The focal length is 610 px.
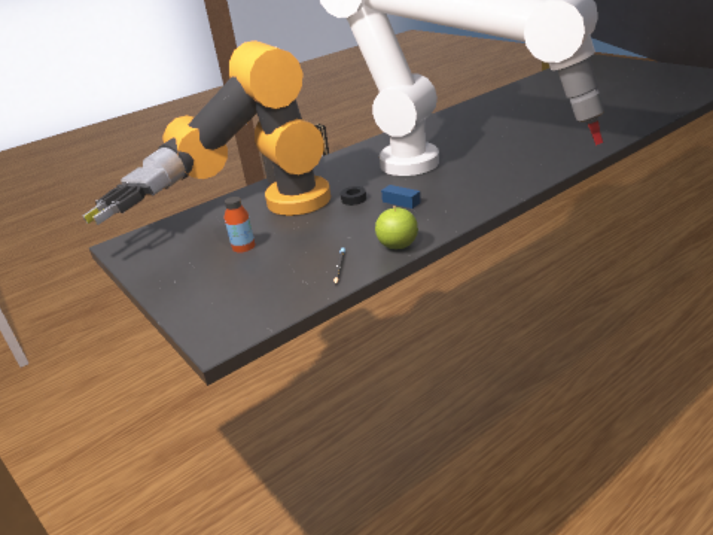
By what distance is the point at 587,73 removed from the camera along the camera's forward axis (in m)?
1.165

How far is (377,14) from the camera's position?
1.307 metres

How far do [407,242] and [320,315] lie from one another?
22.0cm

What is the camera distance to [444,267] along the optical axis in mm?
2674

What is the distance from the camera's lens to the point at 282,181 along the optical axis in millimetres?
1312

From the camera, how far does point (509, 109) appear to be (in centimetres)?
173.4

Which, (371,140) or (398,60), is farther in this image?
(371,140)

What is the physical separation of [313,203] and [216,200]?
0.266m

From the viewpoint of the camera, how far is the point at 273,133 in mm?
1247

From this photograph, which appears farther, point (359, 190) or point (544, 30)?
point (359, 190)

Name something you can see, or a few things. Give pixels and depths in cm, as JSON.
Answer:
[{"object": "block", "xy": [401, 197], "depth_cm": 128.6}, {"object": "bottle", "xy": [238, 225], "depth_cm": 117.7}]

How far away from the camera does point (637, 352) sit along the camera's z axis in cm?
208.0

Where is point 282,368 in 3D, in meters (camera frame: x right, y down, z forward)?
(-0.271, 0.367, 2.221)

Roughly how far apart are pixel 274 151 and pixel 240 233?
0.605 ft

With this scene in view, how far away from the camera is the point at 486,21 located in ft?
3.895

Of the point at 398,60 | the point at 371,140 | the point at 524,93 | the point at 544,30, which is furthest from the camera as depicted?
the point at 524,93

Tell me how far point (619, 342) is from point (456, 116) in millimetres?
1015

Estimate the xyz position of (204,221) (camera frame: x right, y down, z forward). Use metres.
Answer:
(-0.333, -0.101, 1.347)
